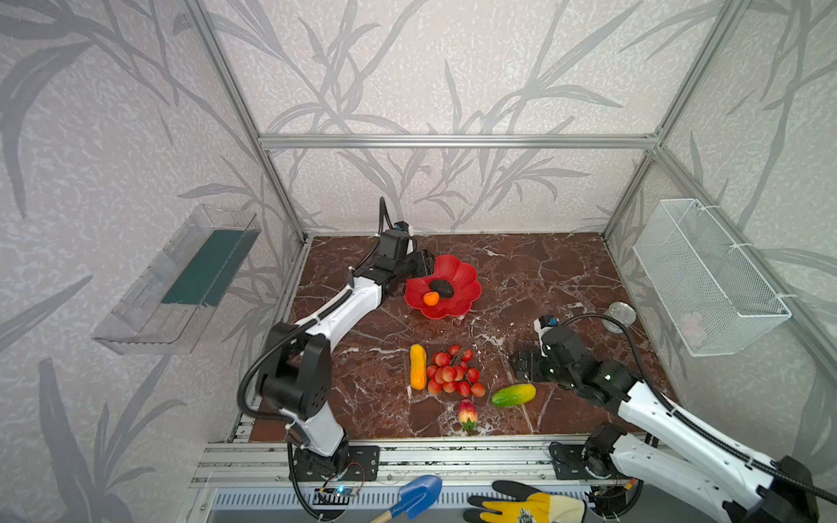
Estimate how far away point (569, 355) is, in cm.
60.0
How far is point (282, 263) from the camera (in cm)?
115.7
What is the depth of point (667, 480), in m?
0.55
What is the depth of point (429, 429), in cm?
80.7
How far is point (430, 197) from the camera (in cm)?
115.5
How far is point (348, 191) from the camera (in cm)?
113.0
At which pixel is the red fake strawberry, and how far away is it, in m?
(467, 414), 0.784 m
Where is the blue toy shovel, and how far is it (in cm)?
(418, 493), 71.6 cm
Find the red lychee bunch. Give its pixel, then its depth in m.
(450, 372), 0.816 m
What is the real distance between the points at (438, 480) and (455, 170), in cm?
87.8
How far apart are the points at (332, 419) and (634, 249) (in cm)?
90.3
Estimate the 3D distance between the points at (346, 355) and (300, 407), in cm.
47.1
